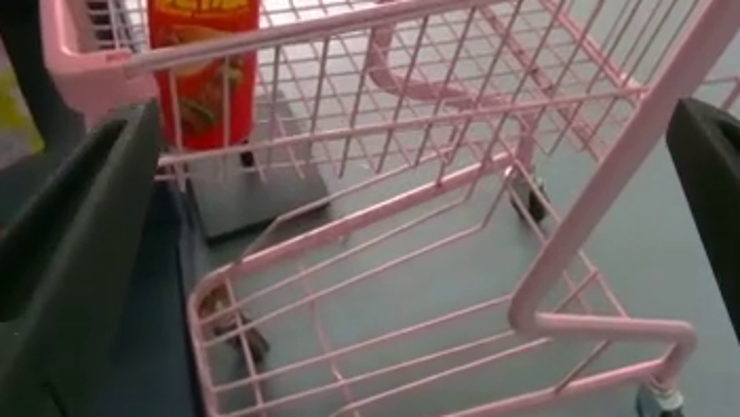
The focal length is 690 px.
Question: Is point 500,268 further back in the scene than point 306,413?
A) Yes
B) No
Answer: A

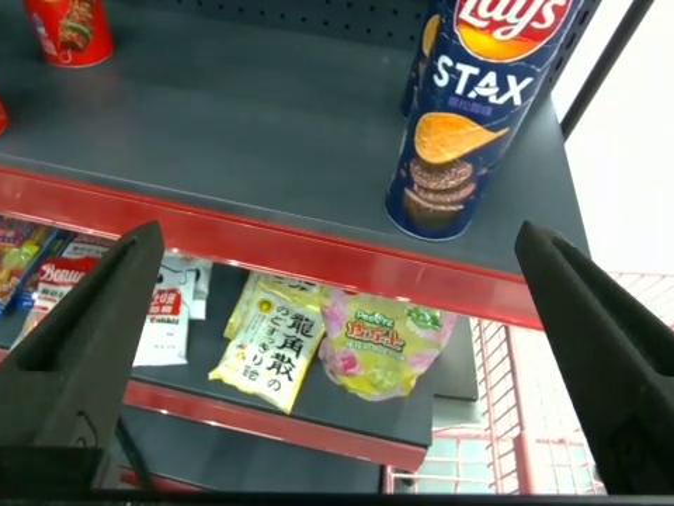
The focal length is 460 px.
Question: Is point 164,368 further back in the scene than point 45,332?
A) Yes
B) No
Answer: A

